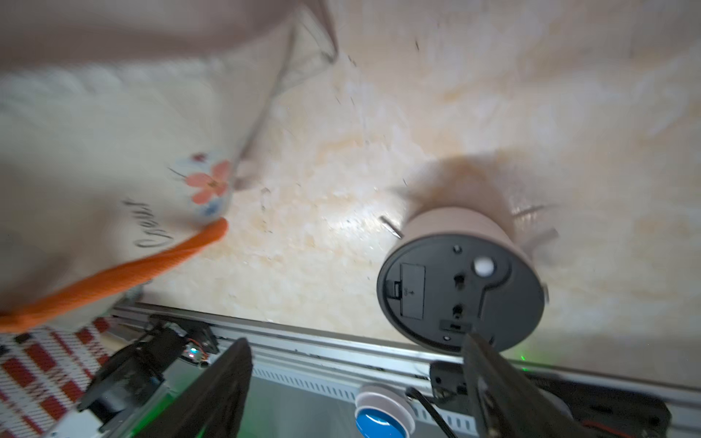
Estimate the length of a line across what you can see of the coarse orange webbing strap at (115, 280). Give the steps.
True span ≈ 1.5 cm
Endpoints: (110, 268), (120, 292)
Apparent span = √((120 − 110)² + (292 − 268)²) = 26 px
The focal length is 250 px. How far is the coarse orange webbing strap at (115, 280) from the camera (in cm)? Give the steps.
Distance = focal length × true span ÷ apparent span = 250 × 1.5 ÷ 26 = 14.4 cm
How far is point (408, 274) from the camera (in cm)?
18.1
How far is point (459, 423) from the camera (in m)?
0.314
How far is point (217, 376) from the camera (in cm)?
7.9
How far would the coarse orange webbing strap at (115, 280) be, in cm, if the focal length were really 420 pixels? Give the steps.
Distance = focal length × true span ÷ apparent span = 420 × 1.5 ÷ 26 = 24.2 cm
